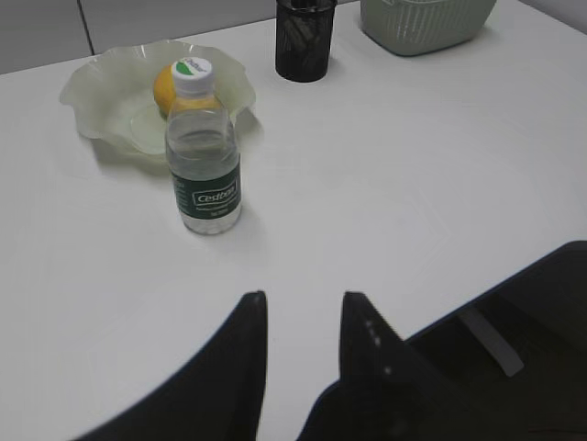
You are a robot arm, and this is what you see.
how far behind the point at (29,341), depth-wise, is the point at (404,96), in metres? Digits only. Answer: 0.267
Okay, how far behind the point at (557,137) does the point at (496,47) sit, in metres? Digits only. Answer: 0.158
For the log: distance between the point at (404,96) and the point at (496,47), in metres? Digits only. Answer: 0.236
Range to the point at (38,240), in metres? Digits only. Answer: 0.428
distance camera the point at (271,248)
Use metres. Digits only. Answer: 0.436
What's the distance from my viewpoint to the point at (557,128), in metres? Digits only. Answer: 0.597
